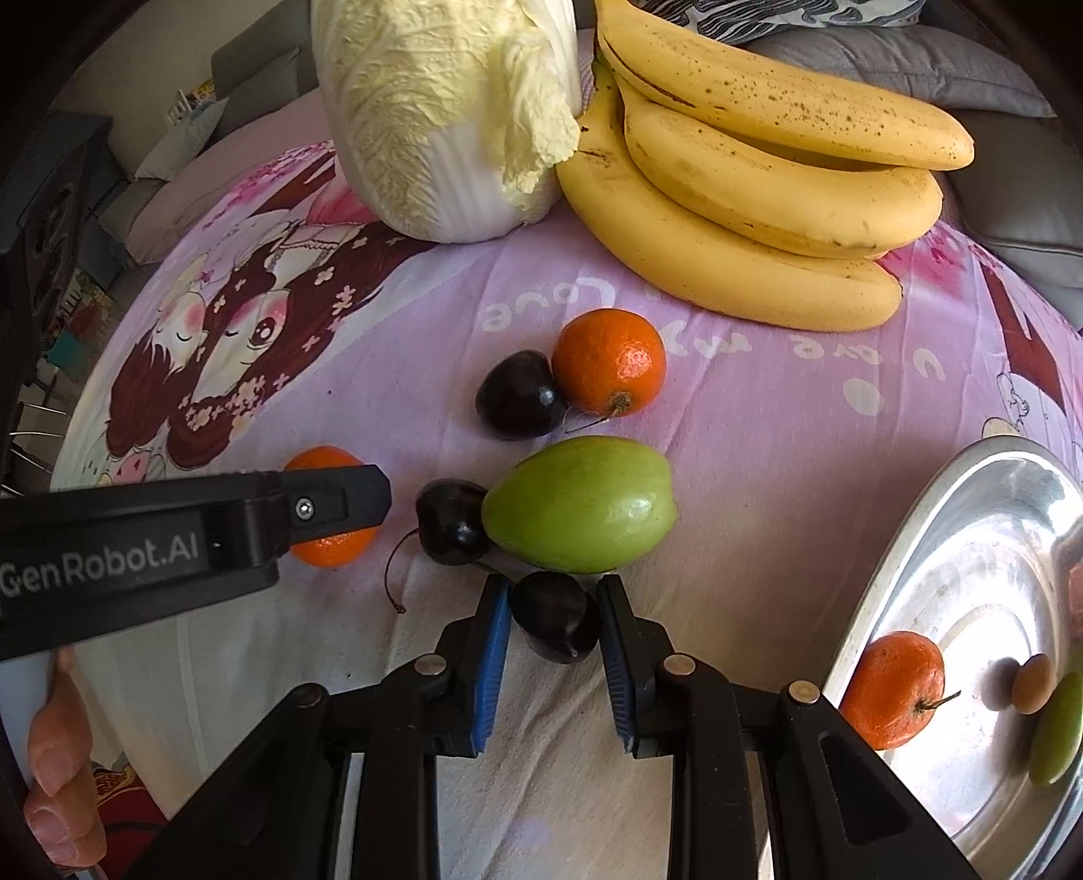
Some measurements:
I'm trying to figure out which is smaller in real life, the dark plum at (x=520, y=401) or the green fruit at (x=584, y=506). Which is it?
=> The dark plum.
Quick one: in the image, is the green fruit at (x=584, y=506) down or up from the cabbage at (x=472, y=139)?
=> Down.
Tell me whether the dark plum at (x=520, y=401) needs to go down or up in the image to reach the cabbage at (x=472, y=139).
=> Up.
